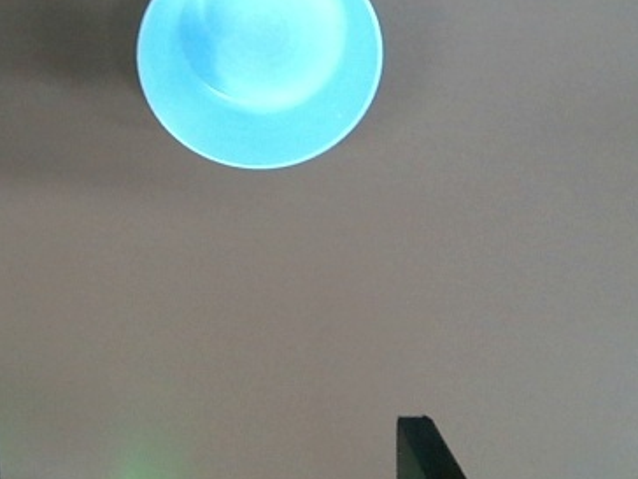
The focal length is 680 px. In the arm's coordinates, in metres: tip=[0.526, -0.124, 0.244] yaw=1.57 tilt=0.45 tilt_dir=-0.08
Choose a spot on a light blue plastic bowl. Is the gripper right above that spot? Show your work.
Light blue plastic bowl: at (260, 41)
Where the gripper would land: (234, 51)
Offset right in the image ≈ 0.014 m
Offset up in the image ≈ 0.006 m
Image right, in the arm's axes = (cos(yaw), sin(yaw)) = (cos(1.57), sin(1.57)) = (0.001, 1.000)
Image up, in the arm's axes = (-sin(yaw), cos(yaw)) = (-1.000, 0.001)
Move = offset right × image right + offset up × image up = 0.014 × (0.001, 1.000) + 0.006 × (-1.000, 0.001) = (-0.006, 0.014) m
Goal = tip + move = (0.526, -0.124) + (-0.006, 0.014) = (0.520, -0.110) m
Distance to move = √((-0.006)² + 0.014²) = 0.015 m
Lined up (within 0.02 m)? 0.015 < 0.02, so yes
